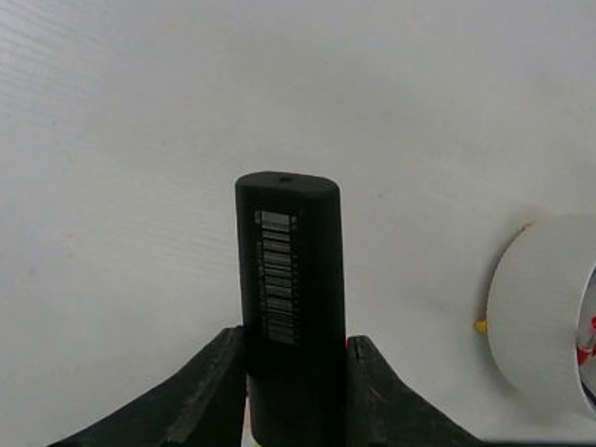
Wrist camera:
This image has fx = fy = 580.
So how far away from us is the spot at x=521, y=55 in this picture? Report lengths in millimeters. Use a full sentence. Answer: Seen from the camera, the spot at x=521, y=55 lies at a depth of 444 mm.
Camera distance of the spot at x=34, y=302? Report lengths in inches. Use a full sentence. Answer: Measured from the camera, the spot at x=34, y=302 is 11.3 in away.
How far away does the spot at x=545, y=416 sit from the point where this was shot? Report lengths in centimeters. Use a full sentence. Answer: The distance from the camera to the spot at x=545, y=416 is 48.1 cm.
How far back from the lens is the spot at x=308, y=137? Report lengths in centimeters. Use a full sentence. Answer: The distance from the camera to the spot at x=308, y=137 is 35.8 cm.
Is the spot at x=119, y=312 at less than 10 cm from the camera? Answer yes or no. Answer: no
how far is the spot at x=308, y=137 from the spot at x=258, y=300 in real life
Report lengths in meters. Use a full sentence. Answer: In the real scene, the spot at x=258, y=300 and the spot at x=308, y=137 are separated by 0.237 m, point to point.
